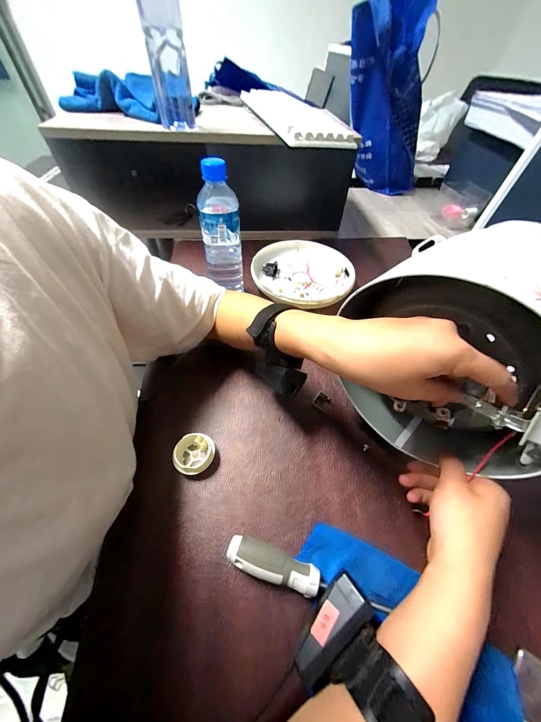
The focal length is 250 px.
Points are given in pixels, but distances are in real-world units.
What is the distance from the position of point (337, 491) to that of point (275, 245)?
1.571 feet

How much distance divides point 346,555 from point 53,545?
245 mm

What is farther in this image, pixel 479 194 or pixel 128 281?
pixel 479 194

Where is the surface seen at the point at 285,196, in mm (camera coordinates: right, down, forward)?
(36, -390, 605)

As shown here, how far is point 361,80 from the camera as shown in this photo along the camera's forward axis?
71.1 centimetres

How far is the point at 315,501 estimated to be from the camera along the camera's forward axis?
0.952 feet

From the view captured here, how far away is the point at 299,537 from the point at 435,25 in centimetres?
111.3

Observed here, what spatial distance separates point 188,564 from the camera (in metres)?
0.254

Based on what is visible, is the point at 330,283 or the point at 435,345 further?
the point at 330,283

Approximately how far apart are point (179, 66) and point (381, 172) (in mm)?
680

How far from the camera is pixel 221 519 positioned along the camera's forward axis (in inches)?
10.87

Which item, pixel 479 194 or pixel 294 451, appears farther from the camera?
pixel 479 194

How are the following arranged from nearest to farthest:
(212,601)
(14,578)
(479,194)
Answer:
(14,578), (212,601), (479,194)

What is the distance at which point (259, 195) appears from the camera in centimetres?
62.0

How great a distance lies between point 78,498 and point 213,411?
0.585ft

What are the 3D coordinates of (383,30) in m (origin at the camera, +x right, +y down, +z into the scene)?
(0.264, -0.773, 0.595)

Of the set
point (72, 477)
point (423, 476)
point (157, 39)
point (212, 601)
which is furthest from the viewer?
point (157, 39)

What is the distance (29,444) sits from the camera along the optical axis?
163 millimetres

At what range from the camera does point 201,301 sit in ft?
1.088

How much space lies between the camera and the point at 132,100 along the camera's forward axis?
51.8cm

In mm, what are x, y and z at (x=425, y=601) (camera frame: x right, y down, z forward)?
(117, 182, 193)

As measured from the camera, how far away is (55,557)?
0.169 meters

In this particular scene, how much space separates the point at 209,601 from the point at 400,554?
19.3 cm
